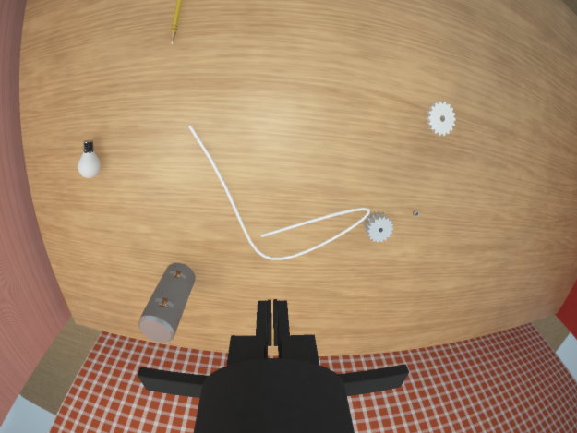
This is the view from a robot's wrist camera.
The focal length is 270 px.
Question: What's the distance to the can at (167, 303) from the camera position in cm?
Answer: roughly 32.5 centimeters

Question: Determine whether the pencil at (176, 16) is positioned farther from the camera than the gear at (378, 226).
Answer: no

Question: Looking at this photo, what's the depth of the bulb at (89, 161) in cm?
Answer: roughly 30.5 centimeters

